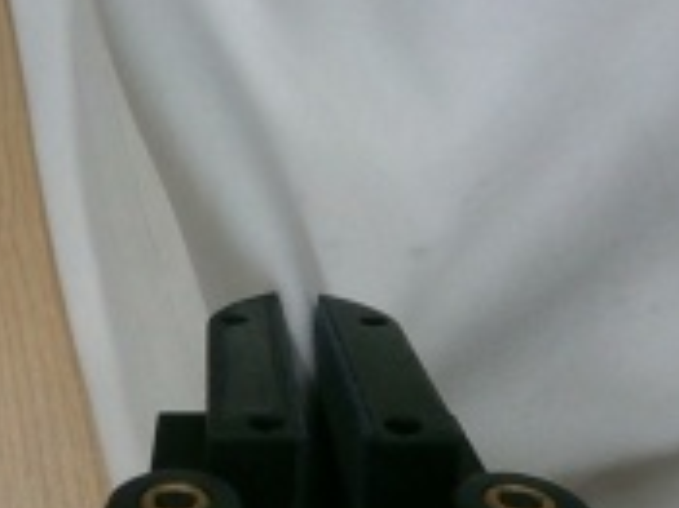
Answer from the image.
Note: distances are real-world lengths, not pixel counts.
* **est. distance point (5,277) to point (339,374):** 3.7 inches.
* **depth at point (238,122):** 5.8 inches.
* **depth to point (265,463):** 2.9 inches.
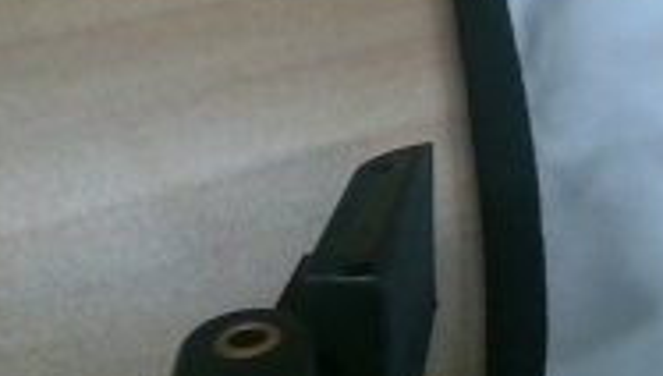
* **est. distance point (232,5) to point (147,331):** 2.0 inches.
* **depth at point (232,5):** 5.0 inches.
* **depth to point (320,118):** 4.8 inches.
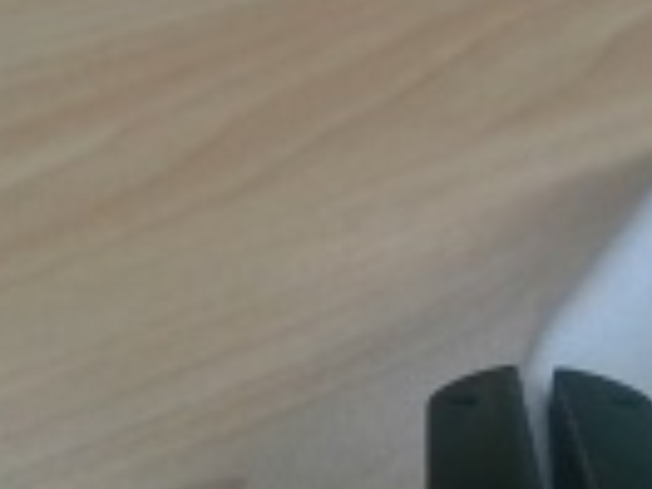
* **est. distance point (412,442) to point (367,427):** 0.3 inches.
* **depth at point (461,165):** 9.2 inches.
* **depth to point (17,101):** 9.1 inches.
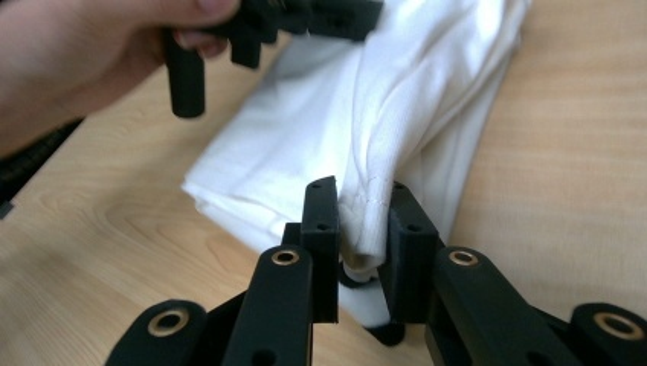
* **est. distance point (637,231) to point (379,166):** 3.3 inches.
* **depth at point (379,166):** 3.6 inches.
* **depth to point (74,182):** 14.6 inches.
